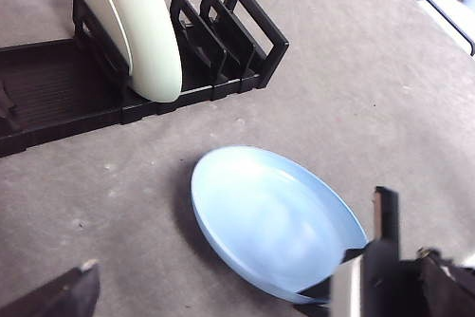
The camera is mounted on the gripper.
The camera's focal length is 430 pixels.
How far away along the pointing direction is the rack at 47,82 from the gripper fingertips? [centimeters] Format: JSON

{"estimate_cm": 35.0}

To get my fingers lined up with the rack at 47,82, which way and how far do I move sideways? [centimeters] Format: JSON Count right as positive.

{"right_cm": -22.5}

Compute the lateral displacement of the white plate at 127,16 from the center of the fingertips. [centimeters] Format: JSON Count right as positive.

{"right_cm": -10.9}

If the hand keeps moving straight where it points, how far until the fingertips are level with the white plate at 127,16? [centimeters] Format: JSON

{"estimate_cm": 26.3}

